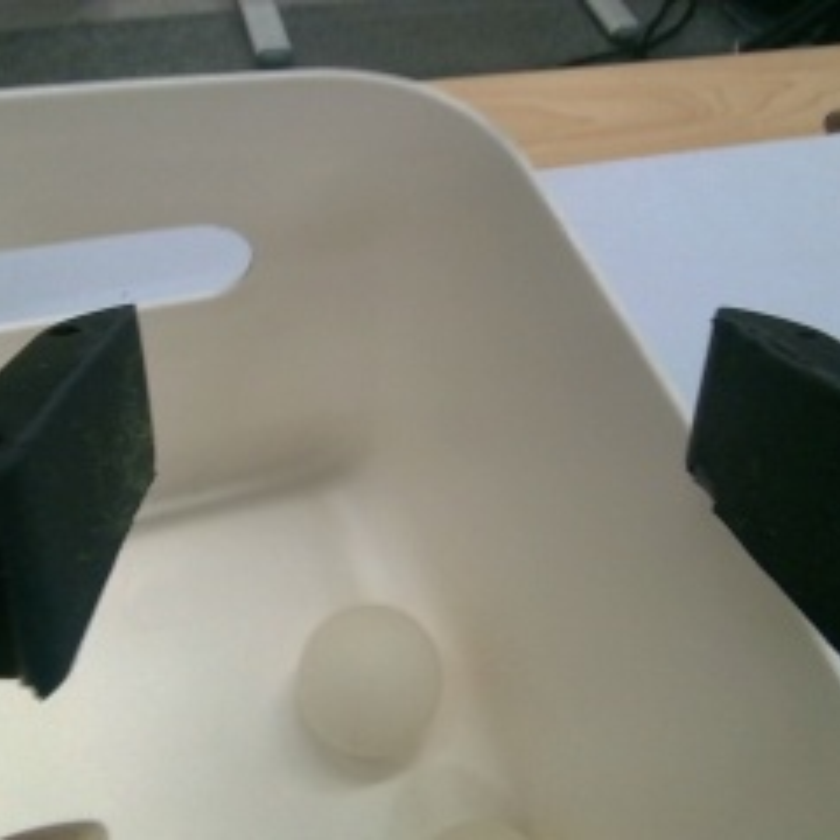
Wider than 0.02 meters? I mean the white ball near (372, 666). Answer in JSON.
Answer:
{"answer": true}
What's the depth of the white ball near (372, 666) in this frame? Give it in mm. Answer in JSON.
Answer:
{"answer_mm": 236}
